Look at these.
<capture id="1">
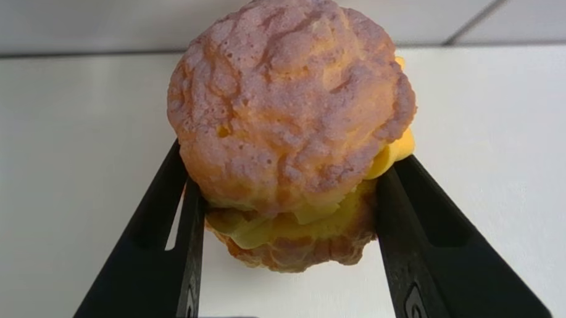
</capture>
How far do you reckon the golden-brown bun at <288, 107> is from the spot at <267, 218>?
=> 0.036 meters
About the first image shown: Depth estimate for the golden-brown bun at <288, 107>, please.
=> 0.091 meters
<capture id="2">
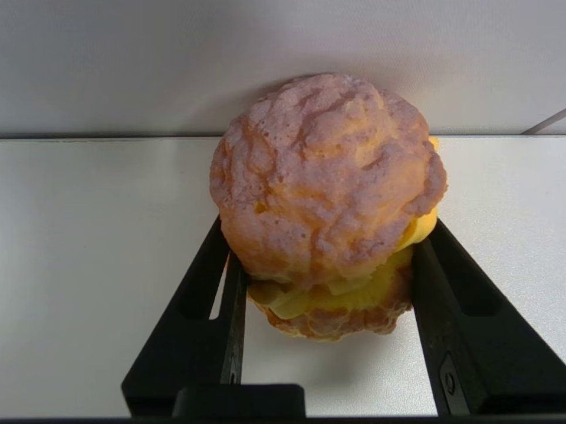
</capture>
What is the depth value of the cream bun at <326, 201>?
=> 0.093 meters
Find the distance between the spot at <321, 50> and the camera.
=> 0.099 meters
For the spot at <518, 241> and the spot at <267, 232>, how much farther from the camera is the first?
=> 0.051 meters
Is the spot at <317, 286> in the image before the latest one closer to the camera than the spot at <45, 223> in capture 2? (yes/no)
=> no
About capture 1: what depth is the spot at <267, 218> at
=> 0.113 meters
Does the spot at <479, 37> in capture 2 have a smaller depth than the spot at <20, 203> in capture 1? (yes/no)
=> yes
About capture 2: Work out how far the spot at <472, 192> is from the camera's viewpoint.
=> 0.152 meters
